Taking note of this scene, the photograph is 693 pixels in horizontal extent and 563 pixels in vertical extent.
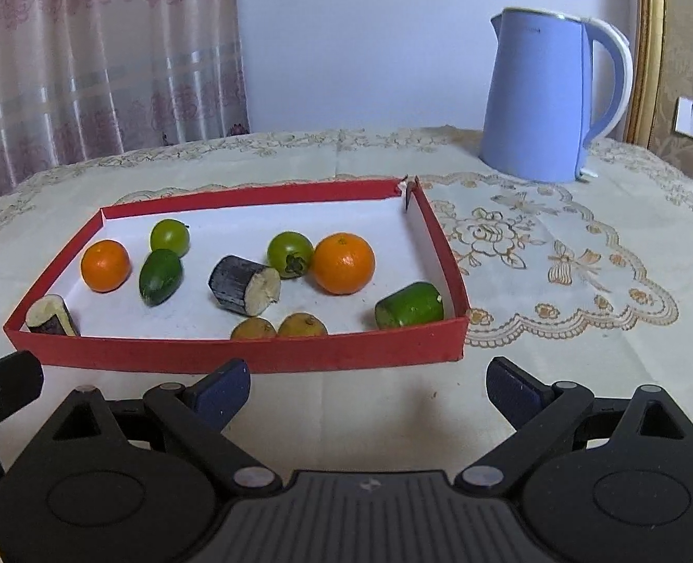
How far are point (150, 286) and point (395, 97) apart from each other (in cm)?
99.0

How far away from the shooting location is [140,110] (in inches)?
35.10

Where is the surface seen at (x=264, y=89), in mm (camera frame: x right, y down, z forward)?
(-281, -641, 1176)

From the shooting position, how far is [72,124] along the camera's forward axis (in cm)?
76.3

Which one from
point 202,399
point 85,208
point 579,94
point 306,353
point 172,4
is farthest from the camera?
point 172,4

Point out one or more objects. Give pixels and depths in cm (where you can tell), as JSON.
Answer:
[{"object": "dark green oval fruit", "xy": [160, 277], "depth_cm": 25.2}, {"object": "light blue electric kettle", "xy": [544, 95], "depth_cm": 38.9}, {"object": "shallow red tray", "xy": [248, 353]}]

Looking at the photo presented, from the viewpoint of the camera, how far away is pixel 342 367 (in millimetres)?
208

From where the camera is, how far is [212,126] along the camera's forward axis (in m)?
1.188

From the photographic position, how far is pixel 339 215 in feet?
1.137

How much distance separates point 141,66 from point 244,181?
0.752 metres

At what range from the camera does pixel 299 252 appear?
0.880ft

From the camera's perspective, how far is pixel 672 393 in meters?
0.170

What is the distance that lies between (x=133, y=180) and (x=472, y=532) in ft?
1.886

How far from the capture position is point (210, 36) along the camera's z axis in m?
1.049

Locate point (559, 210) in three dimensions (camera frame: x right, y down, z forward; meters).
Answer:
(0.228, -0.075, 0.370)

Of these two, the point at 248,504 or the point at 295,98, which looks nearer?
the point at 248,504

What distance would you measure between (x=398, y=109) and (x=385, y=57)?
0.525 ft

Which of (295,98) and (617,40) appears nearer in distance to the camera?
(617,40)
